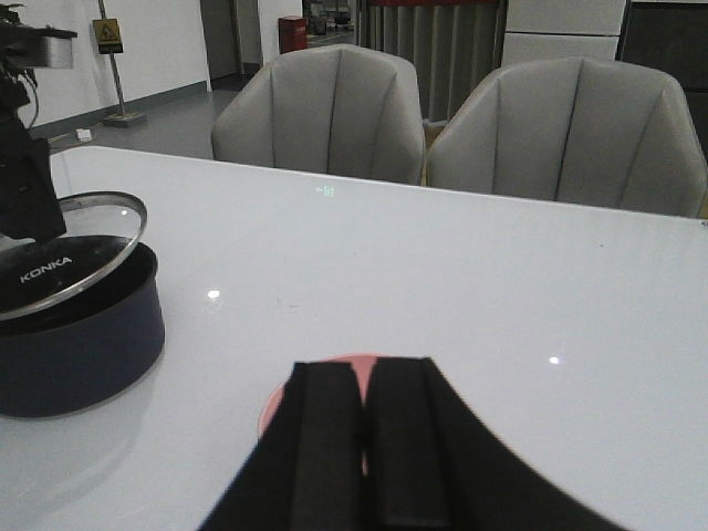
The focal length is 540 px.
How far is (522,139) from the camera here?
1088mm

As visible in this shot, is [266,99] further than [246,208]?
Yes

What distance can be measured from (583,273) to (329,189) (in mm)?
418

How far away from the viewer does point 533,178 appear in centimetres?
110.0

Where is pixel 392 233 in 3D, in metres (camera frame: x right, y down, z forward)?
(0.056, -0.026, 0.738)

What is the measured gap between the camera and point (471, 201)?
2.741ft

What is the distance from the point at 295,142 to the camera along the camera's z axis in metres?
1.26

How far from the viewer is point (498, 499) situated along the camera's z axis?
7.2cm

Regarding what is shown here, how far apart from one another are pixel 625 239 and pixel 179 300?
1.840ft

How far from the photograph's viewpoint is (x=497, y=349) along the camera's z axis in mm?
516

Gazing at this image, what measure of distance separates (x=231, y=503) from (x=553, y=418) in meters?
0.41

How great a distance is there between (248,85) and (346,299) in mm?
802

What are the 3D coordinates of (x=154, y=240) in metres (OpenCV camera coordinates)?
(-0.262, -0.016, 0.730)

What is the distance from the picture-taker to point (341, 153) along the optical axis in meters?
1.24

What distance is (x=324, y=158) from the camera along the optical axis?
1268 mm

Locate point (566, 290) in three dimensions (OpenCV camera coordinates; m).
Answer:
(0.239, 0.042, 0.606)

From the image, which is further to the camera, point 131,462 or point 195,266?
point 195,266

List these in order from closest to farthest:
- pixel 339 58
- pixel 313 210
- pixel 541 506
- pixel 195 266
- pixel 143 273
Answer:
pixel 541 506
pixel 143 273
pixel 195 266
pixel 313 210
pixel 339 58

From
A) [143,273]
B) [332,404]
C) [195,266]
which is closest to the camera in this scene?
[332,404]

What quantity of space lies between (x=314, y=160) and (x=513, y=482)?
122.3 cm

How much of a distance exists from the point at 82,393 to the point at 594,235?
2.045 ft

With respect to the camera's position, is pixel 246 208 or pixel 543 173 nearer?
pixel 246 208

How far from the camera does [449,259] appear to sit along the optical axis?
67.2 cm
